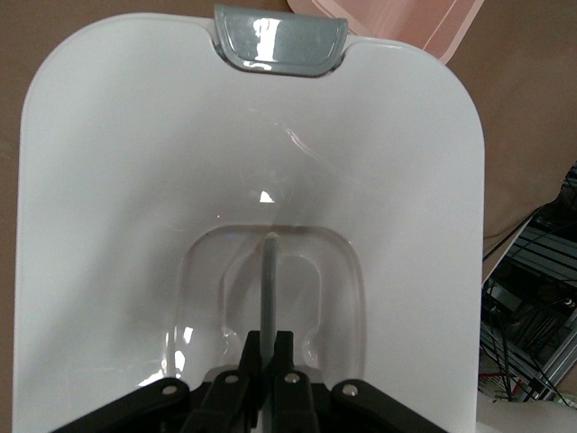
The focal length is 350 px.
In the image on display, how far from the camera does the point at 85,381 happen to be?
168 mm

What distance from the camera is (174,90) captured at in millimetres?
165

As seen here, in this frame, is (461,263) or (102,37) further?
(461,263)

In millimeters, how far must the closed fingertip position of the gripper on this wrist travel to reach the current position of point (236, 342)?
28

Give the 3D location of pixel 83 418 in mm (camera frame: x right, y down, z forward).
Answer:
(-58, 55, 96)

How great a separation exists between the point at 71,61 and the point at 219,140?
71mm

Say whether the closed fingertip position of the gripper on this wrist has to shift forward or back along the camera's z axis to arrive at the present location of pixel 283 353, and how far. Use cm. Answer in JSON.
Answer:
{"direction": "back", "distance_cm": 2.6}

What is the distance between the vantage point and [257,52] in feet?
0.532

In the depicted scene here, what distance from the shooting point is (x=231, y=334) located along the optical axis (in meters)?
0.185

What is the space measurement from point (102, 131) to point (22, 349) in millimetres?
106

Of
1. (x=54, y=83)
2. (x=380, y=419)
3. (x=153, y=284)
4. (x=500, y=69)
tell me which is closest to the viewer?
(x=380, y=419)

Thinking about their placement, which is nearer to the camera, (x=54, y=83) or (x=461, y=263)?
(x=54, y=83)

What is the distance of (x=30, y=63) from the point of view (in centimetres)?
41.0

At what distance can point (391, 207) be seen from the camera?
189mm

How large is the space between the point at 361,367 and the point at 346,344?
0.015 metres

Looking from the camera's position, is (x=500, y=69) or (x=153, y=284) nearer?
(x=153, y=284)

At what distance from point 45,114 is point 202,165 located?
0.070m

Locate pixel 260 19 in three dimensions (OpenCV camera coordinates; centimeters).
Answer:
(-1.4, -9.2, 15.9)

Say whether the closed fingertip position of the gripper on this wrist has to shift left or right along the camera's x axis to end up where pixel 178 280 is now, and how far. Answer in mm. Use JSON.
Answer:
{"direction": "left", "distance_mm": 49}

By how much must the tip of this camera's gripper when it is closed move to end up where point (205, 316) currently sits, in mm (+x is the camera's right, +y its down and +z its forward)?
(-35, -12, 20)

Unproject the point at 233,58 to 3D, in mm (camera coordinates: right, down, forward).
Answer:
(-27, -75, 161)

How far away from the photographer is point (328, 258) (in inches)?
7.50

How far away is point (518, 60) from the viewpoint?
65.0 cm

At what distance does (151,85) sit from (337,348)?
16.5 cm

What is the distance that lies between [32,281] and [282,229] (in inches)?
4.68

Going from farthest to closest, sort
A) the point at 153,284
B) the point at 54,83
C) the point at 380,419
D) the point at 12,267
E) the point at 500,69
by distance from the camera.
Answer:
1. the point at 500,69
2. the point at 12,267
3. the point at 153,284
4. the point at 54,83
5. the point at 380,419

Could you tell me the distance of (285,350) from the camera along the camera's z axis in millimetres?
141
